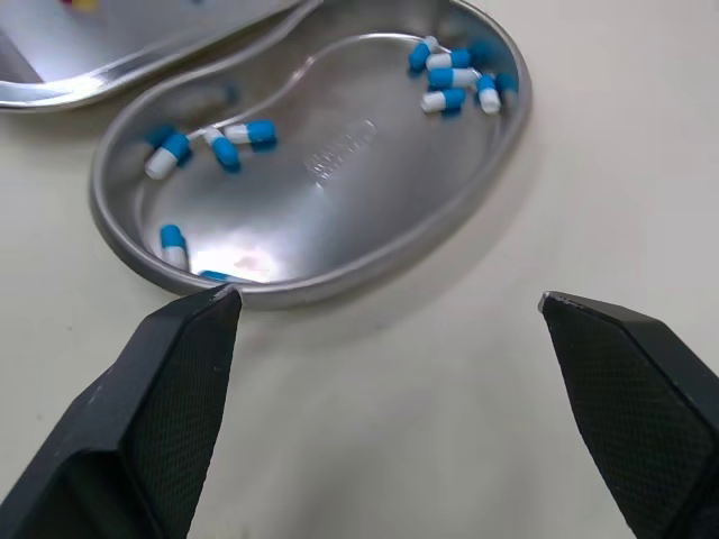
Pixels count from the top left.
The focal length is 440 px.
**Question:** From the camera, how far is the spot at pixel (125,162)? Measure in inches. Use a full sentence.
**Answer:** Seen from the camera, the spot at pixel (125,162) lies at a depth of 6.2in.

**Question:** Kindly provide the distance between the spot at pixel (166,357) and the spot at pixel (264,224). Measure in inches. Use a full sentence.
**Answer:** The spot at pixel (264,224) lies at a distance from the spot at pixel (166,357) of about 4.1in.

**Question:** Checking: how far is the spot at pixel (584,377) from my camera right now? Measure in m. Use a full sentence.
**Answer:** The estimated depth of the spot at pixel (584,377) from the camera is 0.085m.

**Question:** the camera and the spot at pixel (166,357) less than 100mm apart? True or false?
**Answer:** true

